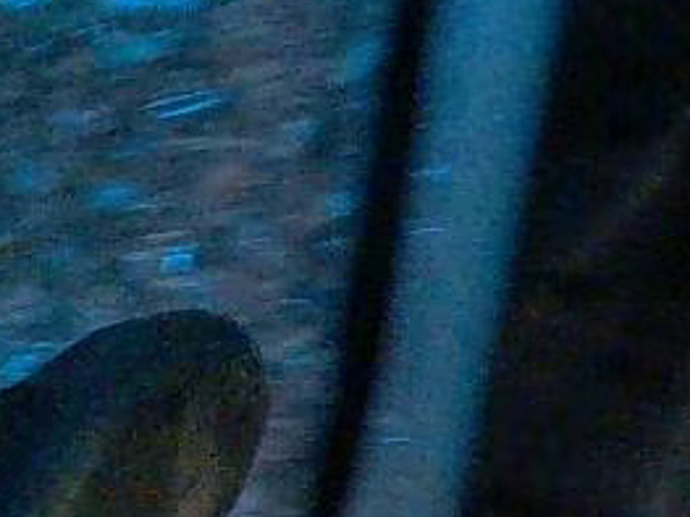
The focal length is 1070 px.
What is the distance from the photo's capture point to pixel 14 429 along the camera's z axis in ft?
0.239

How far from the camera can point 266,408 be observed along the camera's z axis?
10.4 centimetres

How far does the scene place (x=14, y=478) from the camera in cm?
6.9

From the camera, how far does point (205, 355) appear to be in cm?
9.0

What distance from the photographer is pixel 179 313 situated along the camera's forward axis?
9.3cm

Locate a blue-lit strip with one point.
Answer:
[442, 171]

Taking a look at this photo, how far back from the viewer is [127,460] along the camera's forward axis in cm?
7.5

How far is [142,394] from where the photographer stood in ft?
0.257
